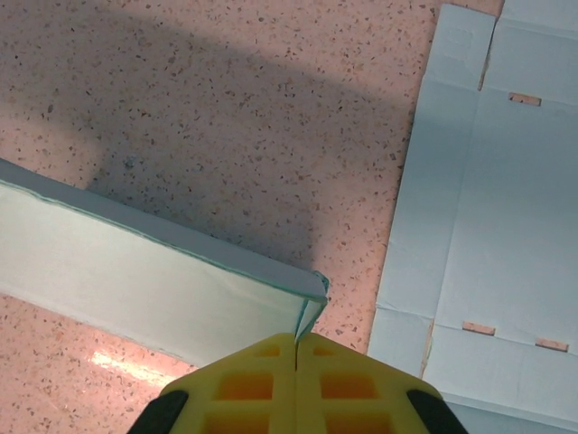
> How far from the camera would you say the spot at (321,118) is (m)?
0.222 m
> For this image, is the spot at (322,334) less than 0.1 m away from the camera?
nope
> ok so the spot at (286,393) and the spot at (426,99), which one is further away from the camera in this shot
the spot at (426,99)
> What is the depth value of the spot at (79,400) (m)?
0.221 m
